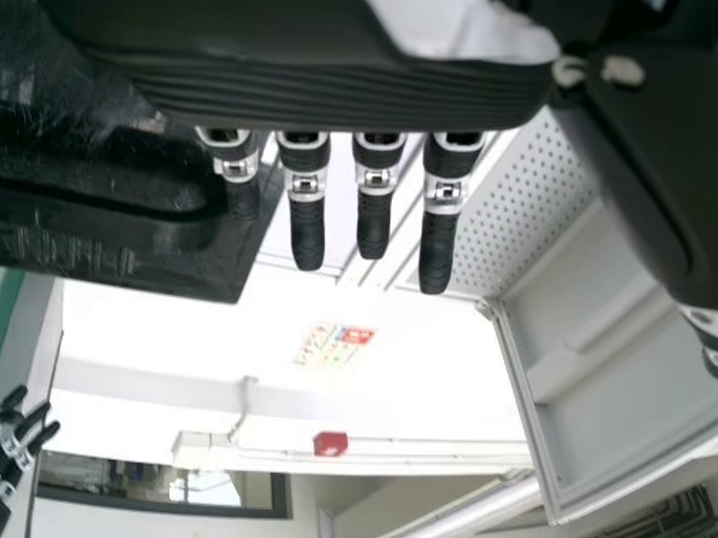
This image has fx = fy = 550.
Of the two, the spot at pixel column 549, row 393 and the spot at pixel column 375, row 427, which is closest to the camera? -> spot at pixel column 549, row 393
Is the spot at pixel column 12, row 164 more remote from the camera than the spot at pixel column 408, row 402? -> No
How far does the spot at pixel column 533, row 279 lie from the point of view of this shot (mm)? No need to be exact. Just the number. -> 1071
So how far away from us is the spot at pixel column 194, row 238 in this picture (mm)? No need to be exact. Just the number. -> 297
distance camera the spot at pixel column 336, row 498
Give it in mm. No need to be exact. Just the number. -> 3232
